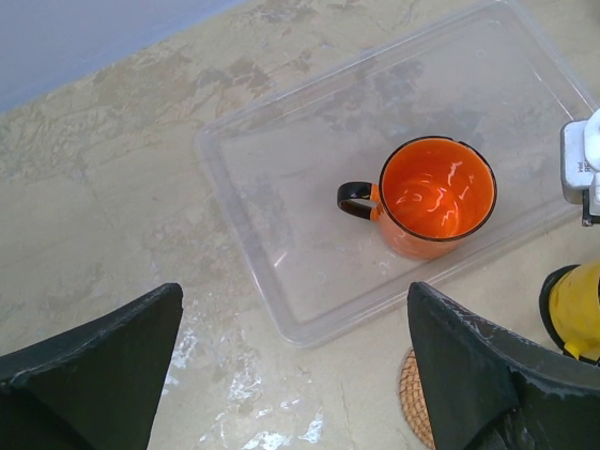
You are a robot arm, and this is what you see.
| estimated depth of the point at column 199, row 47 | 48.4 centimeters |
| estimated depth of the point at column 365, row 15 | 47.7 centimeters |
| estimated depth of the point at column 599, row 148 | 19.7 centimeters |
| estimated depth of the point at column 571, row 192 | 20.4 centimeters |
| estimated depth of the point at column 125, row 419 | 10.5 centimeters |
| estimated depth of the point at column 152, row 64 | 48.3 centimeters |
